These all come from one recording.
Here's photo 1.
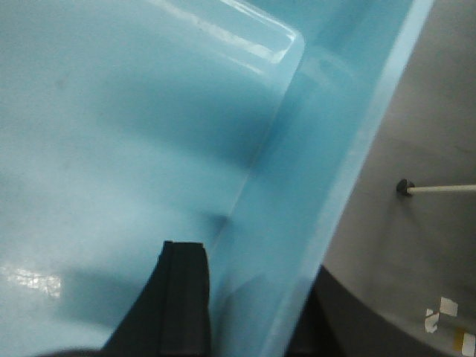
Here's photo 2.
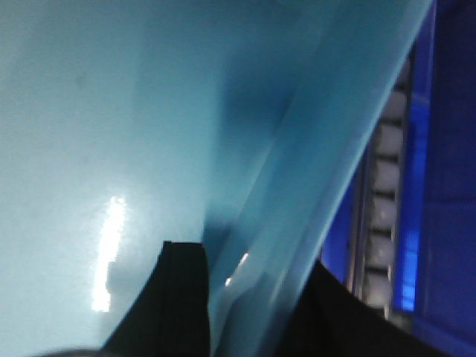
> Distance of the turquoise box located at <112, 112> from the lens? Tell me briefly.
Looks like 19.1 centimetres.
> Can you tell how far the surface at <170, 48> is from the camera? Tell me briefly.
Around 19.4 centimetres.
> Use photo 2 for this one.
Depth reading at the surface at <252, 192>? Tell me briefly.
It's roughly 19.5 centimetres from the lens.
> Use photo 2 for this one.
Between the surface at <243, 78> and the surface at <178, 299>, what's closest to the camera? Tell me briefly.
The surface at <178, 299> is the nearer one.
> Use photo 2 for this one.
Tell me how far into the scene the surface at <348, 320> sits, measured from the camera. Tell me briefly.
The camera is 7.7 centimetres from the surface at <348, 320>.
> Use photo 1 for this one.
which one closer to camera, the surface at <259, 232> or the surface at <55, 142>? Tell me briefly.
Looks like the surface at <259, 232>.
